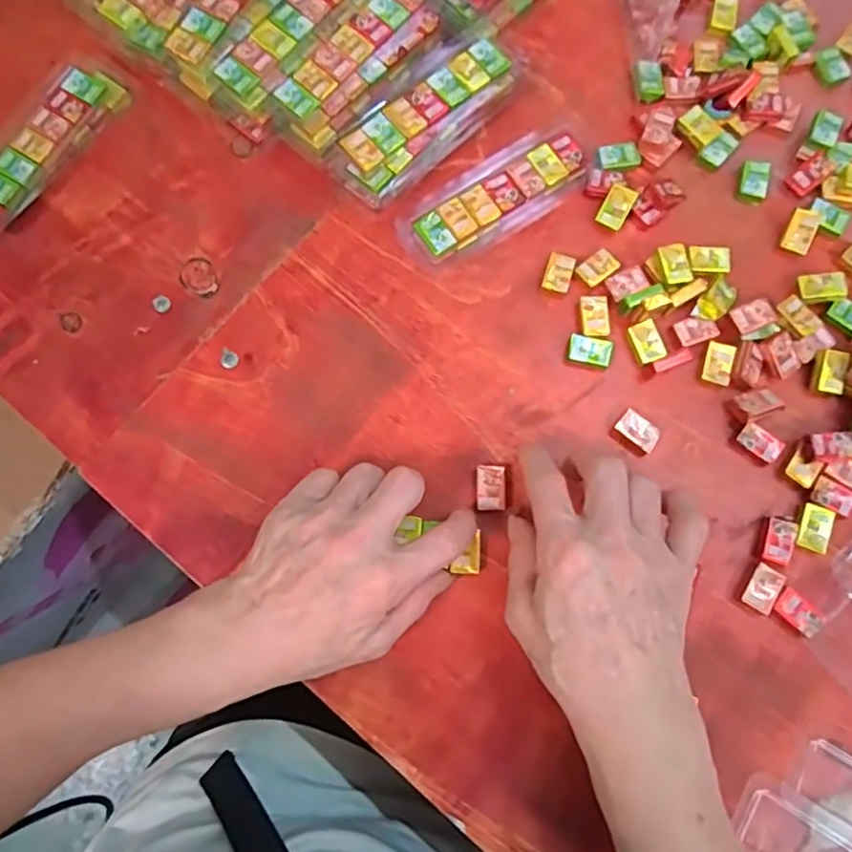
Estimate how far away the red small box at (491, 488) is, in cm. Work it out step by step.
Edge pixels: (491, 464), (491, 511)
Physical size ≈ 2.7 cm
Apparent size = 511 − 464 = 47 px
Focal length ≈ 610 px
Distance from the camera = focal length × physical size / apparent size = 610 × 2.7 / 47 = 35.0 cm
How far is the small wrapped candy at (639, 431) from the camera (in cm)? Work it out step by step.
Edge pixels: (619, 418), (655, 445)
Physical size ≈ 2.7 cm
Apparent size = √((655 − 619)² + (445 − 418)²) = 45 px
Distance from the camera = focal length × physical size / apparent size = 610 × 2.7 / 45 = 36.6 cm
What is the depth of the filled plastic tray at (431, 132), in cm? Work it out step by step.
Edge pixels: (346, 187), (500, 47)
Physical size ≈ 13.3 cm
Apparent size = √((500 − 346)² + (187 − 47)²) = 208 px
Distance from the camera = focal length × physical size / apparent size = 610 × 13.3 / 208 = 39.0 cm
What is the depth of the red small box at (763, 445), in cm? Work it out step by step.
Edge pixels: (740, 429), (779, 456)
Physical size ≈ 2.8 cm
Apparent size = √((779 − 740)² + (456 − 429)²) = 47 px
Distance from the camera = focal length × physical size / apparent size = 610 × 2.8 / 47 = 36.3 cm
